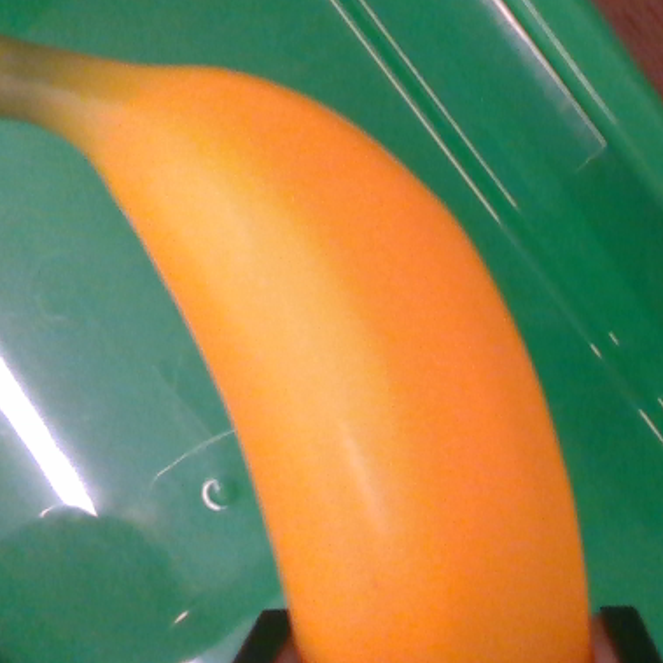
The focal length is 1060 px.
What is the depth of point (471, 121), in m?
0.307
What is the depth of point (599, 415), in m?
0.309
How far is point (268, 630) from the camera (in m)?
0.138
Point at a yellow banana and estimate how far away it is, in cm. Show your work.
Position in the image: (340, 305)
Endpoints: (222, 395), (471, 249)
Apparent size = √((471 - 222)² + (395 - 249)²) = 289 px
Physical size ≈ 3.5 cm
Depth = focal length × physical size / apparent size = 1060 × 3.5 / 289 = 12.8 cm
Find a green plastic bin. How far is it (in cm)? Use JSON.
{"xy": [76, 532], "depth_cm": 31.7}
